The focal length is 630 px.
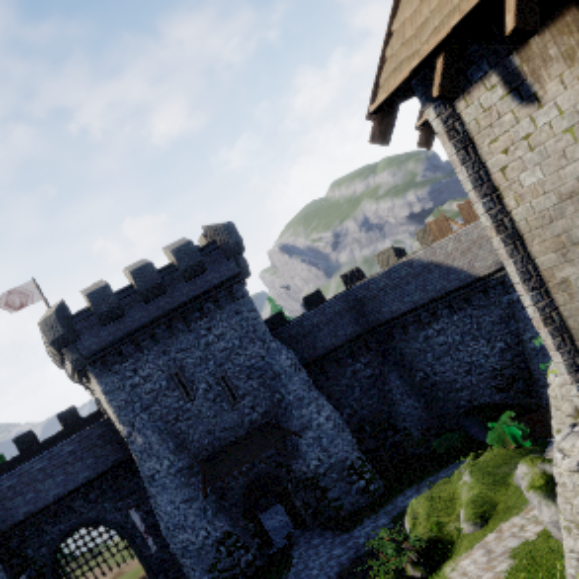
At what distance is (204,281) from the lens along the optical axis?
3456 cm

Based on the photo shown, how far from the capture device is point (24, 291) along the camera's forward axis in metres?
40.0

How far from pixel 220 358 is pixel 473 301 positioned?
13735 mm

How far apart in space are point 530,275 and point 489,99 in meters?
2.45

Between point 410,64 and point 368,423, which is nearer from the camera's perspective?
point 410,64

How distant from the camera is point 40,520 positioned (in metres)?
32.2

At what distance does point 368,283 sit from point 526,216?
2838cm

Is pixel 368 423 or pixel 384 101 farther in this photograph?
pixel 368 423

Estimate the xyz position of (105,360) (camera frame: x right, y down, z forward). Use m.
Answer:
(-9.69, 3.82, 32.00)

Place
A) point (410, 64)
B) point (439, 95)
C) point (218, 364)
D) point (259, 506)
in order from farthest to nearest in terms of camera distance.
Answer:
point (259, 506)
point (218, 364)
point (410, 64)
point (439, 95)

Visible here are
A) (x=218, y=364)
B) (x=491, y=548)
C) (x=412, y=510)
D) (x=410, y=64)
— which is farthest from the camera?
(x=218, y=364)

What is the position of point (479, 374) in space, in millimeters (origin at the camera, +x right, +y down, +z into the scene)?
(10245, 5031, 36237)

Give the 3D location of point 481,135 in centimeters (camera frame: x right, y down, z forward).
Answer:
(252, -196, 958)

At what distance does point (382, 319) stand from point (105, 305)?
15.9 metres

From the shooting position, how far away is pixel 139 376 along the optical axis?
3271cm

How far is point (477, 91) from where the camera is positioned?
9.34 metres

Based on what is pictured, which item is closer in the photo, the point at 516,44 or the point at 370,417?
the point at 516,44

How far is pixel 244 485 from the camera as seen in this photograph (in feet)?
109

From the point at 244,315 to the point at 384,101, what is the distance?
2607 cm

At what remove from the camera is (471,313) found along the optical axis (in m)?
35.6

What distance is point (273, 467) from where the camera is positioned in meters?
34.1

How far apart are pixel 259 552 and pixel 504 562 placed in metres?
18.7

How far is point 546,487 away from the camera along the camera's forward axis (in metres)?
12.6
